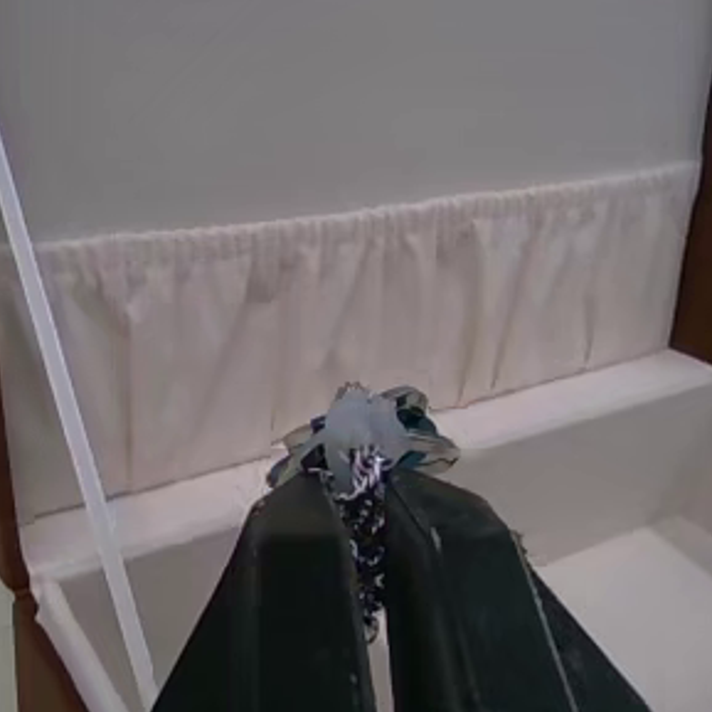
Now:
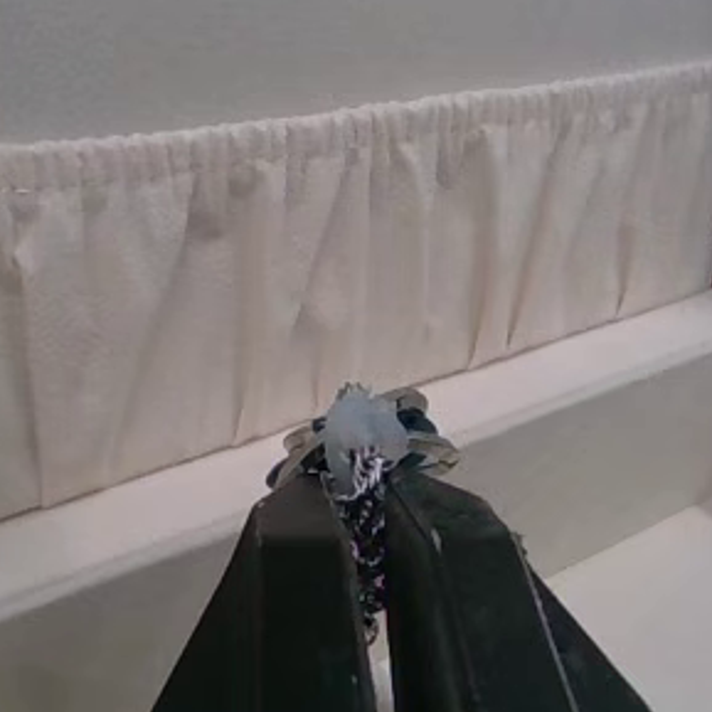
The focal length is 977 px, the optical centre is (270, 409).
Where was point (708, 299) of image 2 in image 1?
[662, 357]
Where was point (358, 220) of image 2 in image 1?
[374, 290]
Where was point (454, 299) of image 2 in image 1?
[448, 351]
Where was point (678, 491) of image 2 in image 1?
[630, 512]
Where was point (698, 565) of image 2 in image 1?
[643, 573]
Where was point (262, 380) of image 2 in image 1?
[296, 407]
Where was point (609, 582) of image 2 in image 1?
[573, 584]
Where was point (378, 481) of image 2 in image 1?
on the gripper
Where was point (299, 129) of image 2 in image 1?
[332, 223]
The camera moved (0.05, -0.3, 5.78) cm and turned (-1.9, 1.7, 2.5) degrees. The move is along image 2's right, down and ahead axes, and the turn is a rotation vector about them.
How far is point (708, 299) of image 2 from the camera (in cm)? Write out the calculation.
Match in image 1: (662, 357)
Lens distortion: small
Corrected for the turn = (662, 357) rotated by (1.9, -1.7, -2.5) degrees = (626, 309)
Disparity in x = 626 − 708 = -82 px
Pixels from centre = 626 − 270 = 356 px
Depth = (focal length × move right − pixels from centre × move ahead) / disparity = (977 × 0.05 − 356 × 5.78) / (-82) = (48.85 − 2057.68) / (-82) = -2008.83 / (-82) = 24.5 cm
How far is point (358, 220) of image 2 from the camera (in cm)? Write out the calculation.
Match in image 1: (374, 290)
Lens distortion: small
Corrected for the turn = (374, 290) rotated by (1.9, -1.7, -2.5) degrees = (339, 254)
Disparity in y = 254 − 220 = 34 px
Pixels from centre = 254 − 409 = -155 px
Depth = (focal length × move down − pixels from centre × move ahead) / disparity = (977 × (-0.3) − (-155) × 5.78) / 34 = (-293.1 − (-895.9)) / 34 = 602.8 / 34 = 17.7 cm
